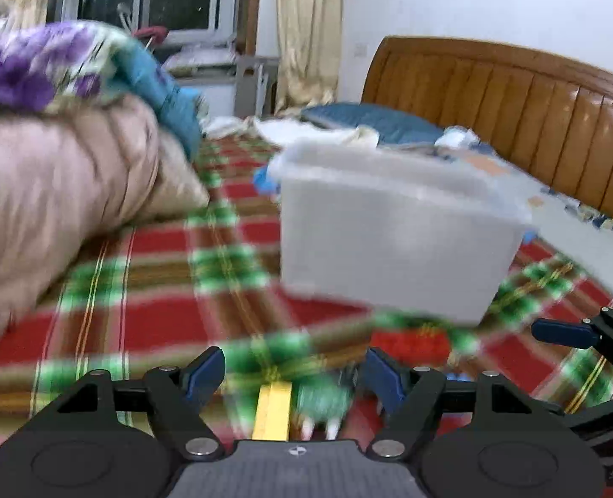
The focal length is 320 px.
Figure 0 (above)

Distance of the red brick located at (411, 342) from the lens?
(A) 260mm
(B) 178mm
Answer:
(A)
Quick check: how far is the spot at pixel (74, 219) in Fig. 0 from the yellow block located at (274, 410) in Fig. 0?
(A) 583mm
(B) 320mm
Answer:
(B)
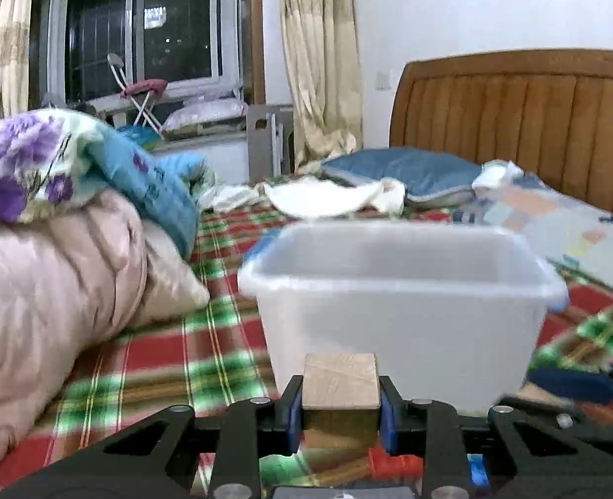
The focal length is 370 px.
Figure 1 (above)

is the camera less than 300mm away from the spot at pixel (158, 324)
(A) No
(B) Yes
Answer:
(A)
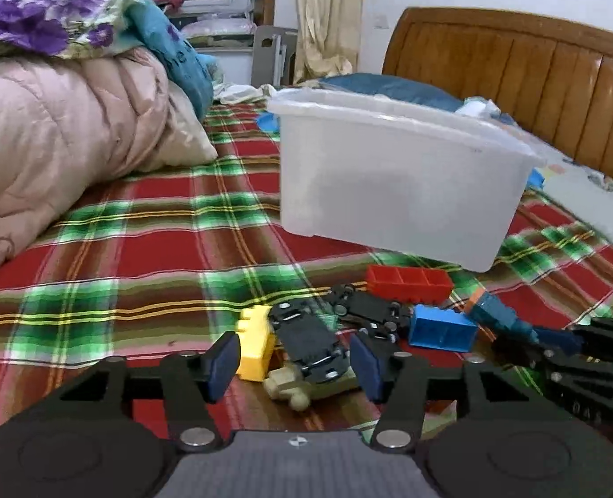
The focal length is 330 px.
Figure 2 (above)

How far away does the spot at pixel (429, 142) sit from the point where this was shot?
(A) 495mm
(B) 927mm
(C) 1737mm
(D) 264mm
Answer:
(D)
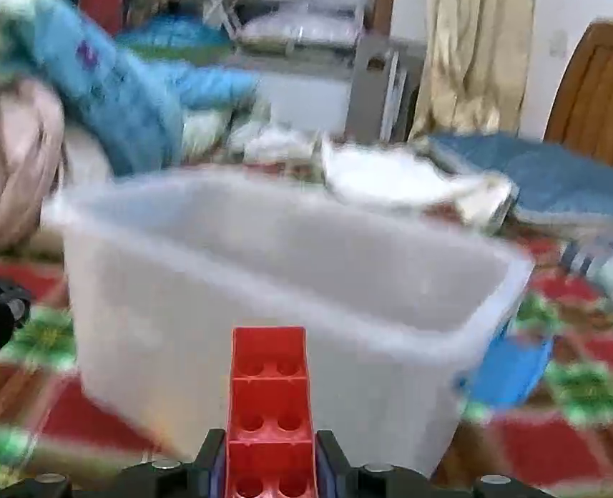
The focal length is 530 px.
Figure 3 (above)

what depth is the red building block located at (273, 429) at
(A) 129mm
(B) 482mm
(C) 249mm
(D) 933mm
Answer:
(A)
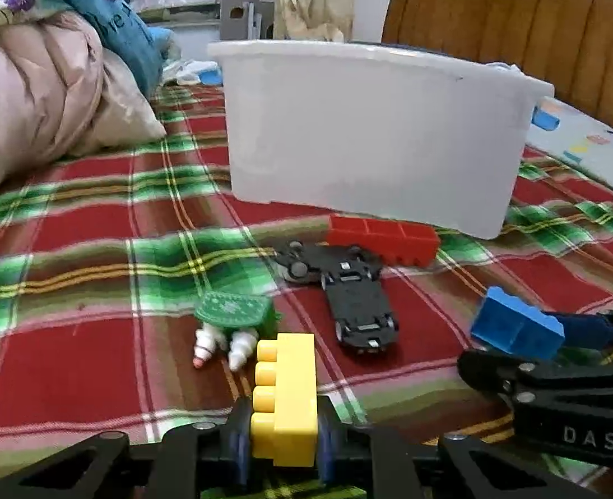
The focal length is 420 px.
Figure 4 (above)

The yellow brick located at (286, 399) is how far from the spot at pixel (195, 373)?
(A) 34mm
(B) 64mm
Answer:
(B)
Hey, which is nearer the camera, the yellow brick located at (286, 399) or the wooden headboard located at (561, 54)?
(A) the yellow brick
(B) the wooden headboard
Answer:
(A)
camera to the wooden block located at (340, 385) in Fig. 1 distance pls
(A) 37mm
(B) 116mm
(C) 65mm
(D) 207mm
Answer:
(B)
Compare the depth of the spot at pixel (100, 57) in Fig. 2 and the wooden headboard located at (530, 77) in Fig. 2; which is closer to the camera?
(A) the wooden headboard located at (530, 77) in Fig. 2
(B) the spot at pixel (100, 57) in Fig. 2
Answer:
(B)
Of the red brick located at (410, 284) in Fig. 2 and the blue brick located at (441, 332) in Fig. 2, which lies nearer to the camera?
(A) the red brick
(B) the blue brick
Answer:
(B)
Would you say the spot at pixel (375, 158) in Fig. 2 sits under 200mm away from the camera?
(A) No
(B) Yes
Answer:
(A)
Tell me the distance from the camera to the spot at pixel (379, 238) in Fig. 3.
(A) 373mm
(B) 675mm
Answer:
(A)
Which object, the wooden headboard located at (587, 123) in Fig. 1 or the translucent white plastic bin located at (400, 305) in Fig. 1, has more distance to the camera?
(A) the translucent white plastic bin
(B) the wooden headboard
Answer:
(B)
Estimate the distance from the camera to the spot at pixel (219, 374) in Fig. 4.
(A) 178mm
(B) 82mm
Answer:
(A)
